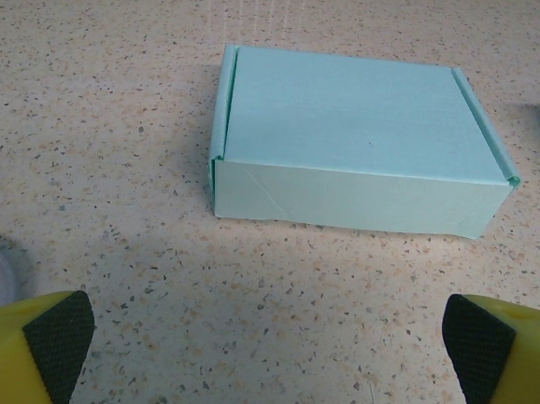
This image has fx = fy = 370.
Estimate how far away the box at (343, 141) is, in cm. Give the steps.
Real span: about 15.3 cm
Edges: (213, 129), (509, 157)
Apparent span = sqrt((509 - 213)^2 + (157 - 129)^2) = 297 px
Distance = focal length * real span / apparent span = 370 * 15.3 / 297 = 19.1 cm
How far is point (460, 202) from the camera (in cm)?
18.4
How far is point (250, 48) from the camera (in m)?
0.229
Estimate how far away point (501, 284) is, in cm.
18.9
